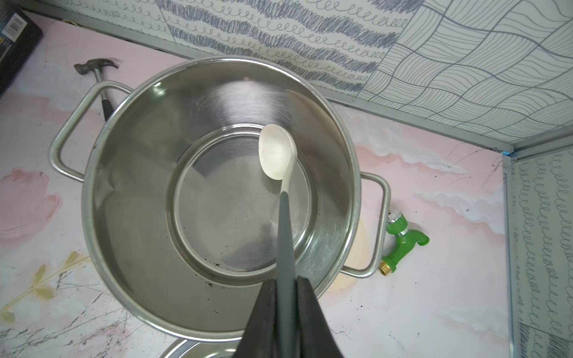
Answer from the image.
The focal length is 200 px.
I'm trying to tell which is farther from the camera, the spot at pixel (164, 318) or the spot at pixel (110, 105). Probably the spot at pixel (110, 105).
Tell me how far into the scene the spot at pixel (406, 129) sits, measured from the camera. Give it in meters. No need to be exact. The spot at pixel (406, 129) sits about 0.43 m away.
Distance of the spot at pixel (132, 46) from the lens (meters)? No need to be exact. I'd say 0.41 m.
